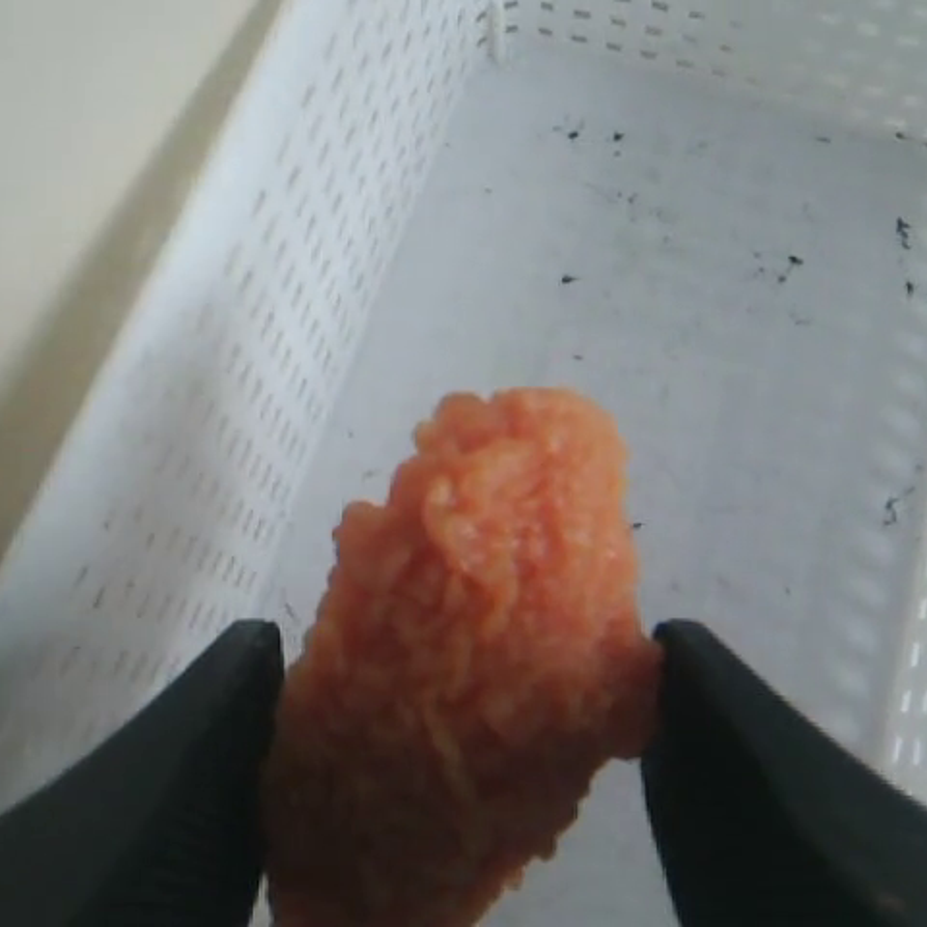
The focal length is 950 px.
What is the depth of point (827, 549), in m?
0.201
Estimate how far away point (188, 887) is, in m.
0.082
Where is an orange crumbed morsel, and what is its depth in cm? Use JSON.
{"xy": [466, 559], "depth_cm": 9.8}
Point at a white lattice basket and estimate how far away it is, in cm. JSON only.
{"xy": [775, 250], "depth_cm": 22.2}
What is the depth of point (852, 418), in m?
0.210
